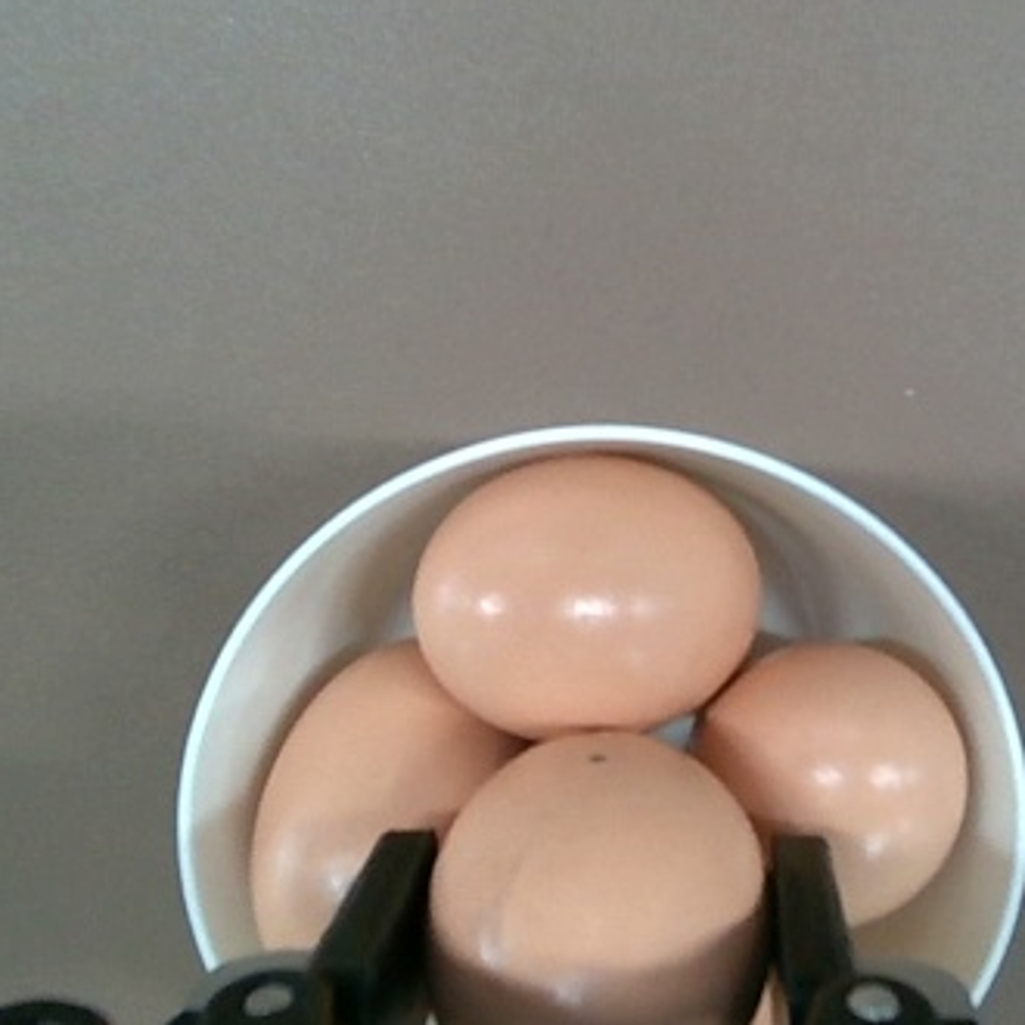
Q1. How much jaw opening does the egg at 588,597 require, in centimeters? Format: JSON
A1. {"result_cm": 5.0}

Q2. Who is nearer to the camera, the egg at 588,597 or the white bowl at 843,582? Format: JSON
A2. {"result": "egg"}

